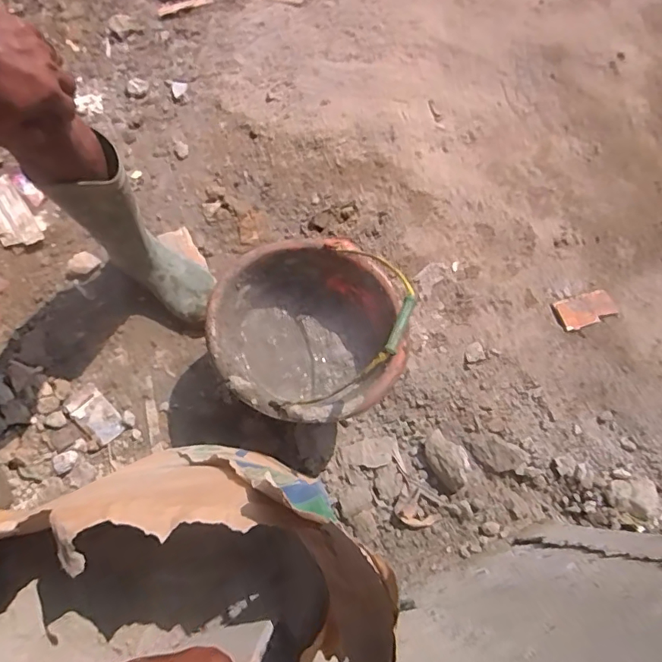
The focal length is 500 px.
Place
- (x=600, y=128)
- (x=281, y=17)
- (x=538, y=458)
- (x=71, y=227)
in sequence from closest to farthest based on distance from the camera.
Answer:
(x=538, y=458), (x=71, y=227), (x=600, y=128), (x=281, y=17)

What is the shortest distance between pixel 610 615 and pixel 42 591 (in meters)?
0.494

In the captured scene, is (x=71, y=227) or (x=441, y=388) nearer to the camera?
(x=441, y=388)

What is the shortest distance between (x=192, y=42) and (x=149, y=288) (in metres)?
0.689

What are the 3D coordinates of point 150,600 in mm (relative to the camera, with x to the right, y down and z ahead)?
(-177, 264, 478)

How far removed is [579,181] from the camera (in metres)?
1.057

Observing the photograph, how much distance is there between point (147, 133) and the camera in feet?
3.534

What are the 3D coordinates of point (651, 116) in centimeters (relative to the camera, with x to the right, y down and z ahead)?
(69.8, -46.9, 115.1)

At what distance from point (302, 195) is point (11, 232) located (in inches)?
23.33

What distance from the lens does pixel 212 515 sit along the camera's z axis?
0.344 meters

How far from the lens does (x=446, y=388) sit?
891 mm

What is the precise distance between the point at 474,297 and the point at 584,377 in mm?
225

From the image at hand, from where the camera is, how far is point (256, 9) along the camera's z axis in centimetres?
123.7

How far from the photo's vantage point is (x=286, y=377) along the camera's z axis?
0.803 m

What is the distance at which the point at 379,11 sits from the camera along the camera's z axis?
1.180 m

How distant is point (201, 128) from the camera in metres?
1.097

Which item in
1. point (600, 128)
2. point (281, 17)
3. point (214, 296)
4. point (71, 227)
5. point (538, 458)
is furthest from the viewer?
point (281, 17)

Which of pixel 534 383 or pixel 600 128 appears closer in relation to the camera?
pixel 534 383

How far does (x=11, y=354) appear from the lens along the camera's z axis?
0.883 m

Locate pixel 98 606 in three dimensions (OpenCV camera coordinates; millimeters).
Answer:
(-219, 260, 456)

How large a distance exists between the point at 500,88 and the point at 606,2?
37.1cm

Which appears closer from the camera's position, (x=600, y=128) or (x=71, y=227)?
(x=71, y=227)

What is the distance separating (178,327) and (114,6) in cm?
90.6
